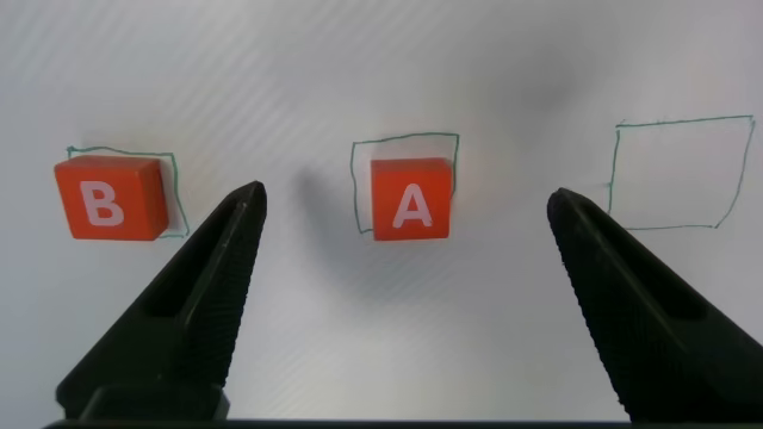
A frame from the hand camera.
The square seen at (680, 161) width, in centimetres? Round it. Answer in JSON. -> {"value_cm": 6}
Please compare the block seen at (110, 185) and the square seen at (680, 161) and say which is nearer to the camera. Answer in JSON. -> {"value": "block"}
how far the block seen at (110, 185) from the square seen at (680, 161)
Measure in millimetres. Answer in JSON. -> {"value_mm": 226}
